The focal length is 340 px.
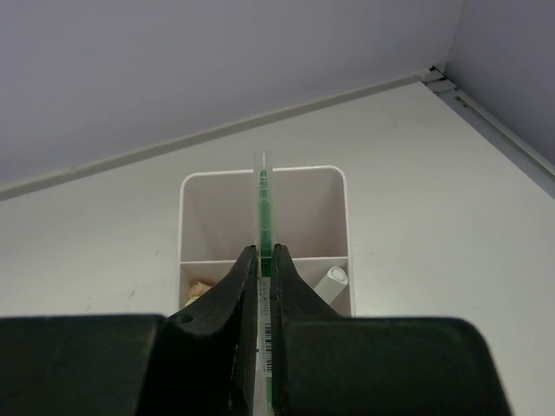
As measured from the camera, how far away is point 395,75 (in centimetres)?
49.9

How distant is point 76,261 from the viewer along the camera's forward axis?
1.109 feet

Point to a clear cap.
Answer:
(262, 204)

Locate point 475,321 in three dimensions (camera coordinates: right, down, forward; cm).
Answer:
(15.2, 8.5, 26.2)

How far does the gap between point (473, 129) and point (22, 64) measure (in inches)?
19.35

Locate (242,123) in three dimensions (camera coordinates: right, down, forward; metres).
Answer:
(-0.050, -0.117, 0.461)

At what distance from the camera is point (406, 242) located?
1.023ft

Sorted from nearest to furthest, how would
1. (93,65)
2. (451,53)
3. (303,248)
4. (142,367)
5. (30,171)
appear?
(142,367) → (303,248) → (93,65) → (30,171) → (451,53)

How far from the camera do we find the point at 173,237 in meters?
0.344

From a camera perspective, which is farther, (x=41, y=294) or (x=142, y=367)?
(x=41, y=294)

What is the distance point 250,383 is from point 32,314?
326 mm

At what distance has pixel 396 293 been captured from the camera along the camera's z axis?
282mm

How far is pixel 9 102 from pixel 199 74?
0.670 feet

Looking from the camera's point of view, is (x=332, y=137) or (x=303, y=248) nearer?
(x=303, y=248)

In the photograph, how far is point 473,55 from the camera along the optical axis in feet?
1.486

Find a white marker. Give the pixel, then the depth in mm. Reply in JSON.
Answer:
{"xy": [331, 279], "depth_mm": 176}

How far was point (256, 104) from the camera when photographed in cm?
46.2

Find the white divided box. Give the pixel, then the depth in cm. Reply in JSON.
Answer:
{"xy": [342, 225], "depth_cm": 18.9}

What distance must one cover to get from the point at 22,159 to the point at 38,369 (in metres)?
0.488

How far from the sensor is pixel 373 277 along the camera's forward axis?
0.962ft
